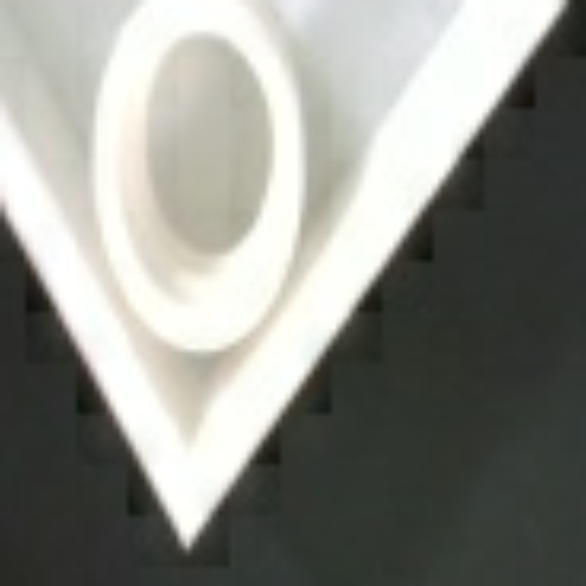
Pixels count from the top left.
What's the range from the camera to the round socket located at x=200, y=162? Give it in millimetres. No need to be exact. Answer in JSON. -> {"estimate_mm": 186}
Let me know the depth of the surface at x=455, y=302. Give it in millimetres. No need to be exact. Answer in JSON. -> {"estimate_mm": 189}
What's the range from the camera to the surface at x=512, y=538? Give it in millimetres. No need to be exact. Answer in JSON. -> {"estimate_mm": 195}
